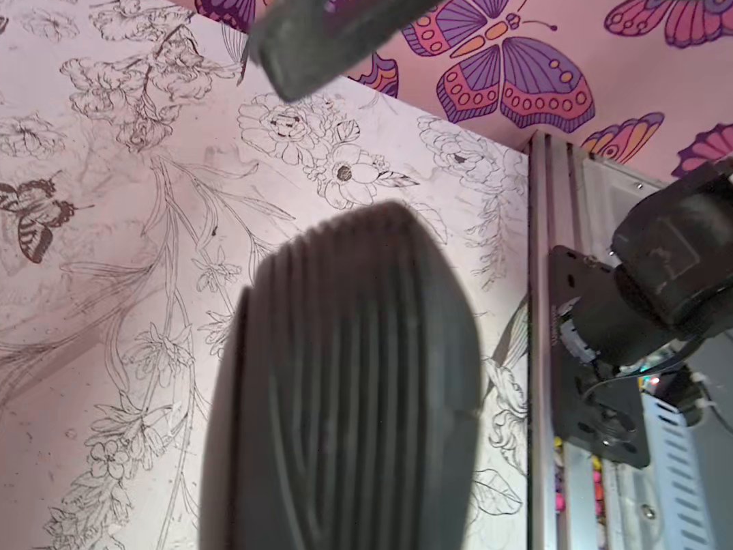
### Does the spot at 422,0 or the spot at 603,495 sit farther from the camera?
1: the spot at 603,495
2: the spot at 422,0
1

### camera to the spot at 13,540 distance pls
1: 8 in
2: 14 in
1

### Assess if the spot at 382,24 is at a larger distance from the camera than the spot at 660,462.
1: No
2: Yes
1

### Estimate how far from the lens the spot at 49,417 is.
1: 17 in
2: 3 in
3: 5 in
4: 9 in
4

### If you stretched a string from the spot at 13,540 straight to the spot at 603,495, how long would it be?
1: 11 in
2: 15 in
2

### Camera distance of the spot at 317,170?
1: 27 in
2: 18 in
2

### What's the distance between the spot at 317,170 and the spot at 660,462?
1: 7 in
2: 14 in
2

